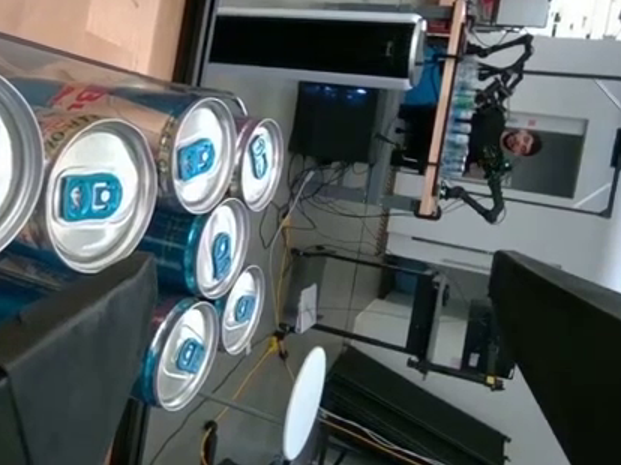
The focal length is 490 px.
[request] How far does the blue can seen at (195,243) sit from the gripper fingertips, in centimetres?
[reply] 12.8 centimetres
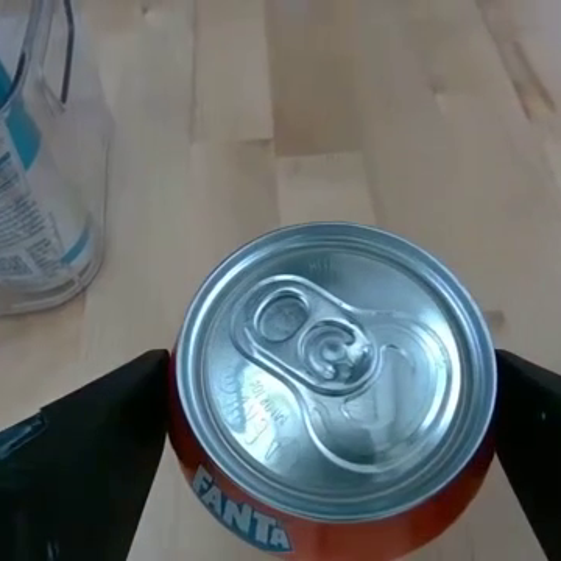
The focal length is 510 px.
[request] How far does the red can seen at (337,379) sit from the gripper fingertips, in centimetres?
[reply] 2.1 centimetres
